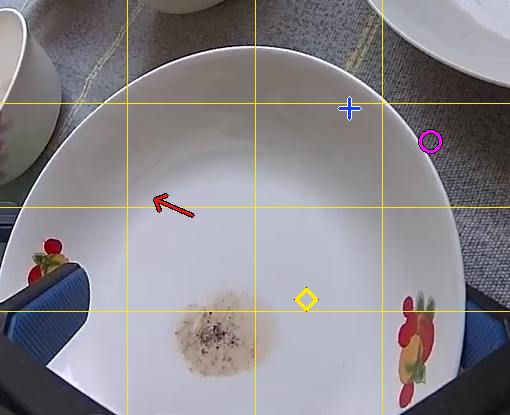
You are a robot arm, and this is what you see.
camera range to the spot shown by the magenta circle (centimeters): 18.7
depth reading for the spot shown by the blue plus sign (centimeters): 13.9
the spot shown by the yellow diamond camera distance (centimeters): 15.7
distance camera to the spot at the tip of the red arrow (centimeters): 19.1
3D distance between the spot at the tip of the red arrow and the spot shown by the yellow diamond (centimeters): 6.8
